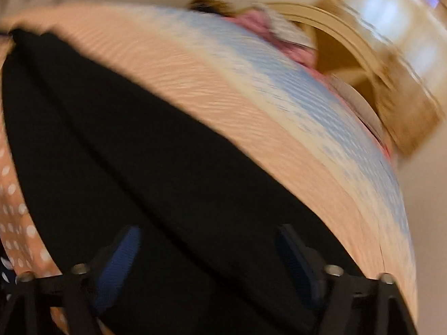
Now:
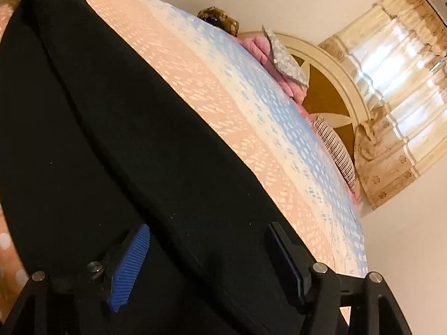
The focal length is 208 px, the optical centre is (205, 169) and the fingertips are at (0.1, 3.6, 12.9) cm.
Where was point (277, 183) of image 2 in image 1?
[289, 154]
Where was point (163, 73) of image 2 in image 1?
[150, 74]
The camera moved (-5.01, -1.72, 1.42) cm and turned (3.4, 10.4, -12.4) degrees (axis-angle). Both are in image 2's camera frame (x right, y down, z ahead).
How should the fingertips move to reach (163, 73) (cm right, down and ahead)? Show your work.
In image 1: (150, 74)
Lens distortion: significant, but it mostly cancels in the depth
With the camera's turn undone = (150, 74) rotated by (-3.4, -10.4, 12.4) degrees = (131, 70)
Parallax in x = 131 - 163 = -32 px
Pixels from centre = 131 - 205 = -74 px
Depth = (focal length * move right - pixels from centre * move ahead) / parallax = (208 * (-5.01) - (-74) * 1.42) / (-32) = (-1042.08 - (-105.08)) / (-32) = -937 / (-32) = 29.3 cm
Right of the camera: about -6.5 cm
Down from the camera: about -15.1 cm
Offset = (right, down, depth) - fingertips = (-6.5, -15.1, 29.3) - (0.1, 3.6, 12.9) = (-6.6, -18.7, 16.4) cm
Is that point where the fingertips would close? no
